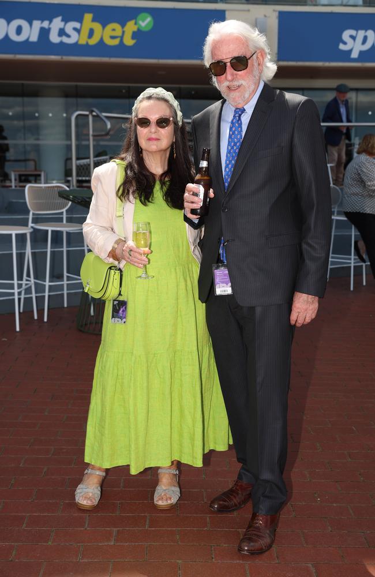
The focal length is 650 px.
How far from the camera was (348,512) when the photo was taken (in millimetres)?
3385

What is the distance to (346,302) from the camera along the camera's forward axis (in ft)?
30.7

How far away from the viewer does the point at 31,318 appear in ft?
26.7

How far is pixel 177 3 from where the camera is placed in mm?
15320

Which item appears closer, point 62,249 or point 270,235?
point 270,235

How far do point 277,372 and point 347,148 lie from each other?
1281 centimetres

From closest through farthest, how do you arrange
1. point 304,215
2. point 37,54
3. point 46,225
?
1. point 304,215
2. point 46,225
3. point 37,54

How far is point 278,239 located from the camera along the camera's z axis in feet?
9.64

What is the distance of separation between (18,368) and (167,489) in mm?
2950

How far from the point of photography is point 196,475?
3852 mm

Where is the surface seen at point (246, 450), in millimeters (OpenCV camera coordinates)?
(297, 825, 3307)

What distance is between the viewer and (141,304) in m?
3.29

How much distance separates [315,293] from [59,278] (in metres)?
6.78

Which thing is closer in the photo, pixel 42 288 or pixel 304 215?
pixel 304 215

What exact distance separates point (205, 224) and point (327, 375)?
10.4 feet

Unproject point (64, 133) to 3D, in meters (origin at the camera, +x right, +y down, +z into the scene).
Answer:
(-3.49, -4.41, 18.55)

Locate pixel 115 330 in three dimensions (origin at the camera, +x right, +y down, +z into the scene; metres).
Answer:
(-0.37, 0.22, 3.32)

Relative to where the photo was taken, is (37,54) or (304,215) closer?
(304,215)

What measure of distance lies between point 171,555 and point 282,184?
175 centimetres

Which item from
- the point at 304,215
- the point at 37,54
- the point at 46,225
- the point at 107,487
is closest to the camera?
the point at 304,215

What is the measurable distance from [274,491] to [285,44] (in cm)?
1485

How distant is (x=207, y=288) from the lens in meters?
3.17

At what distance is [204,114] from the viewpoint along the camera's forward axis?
3279 millimetres
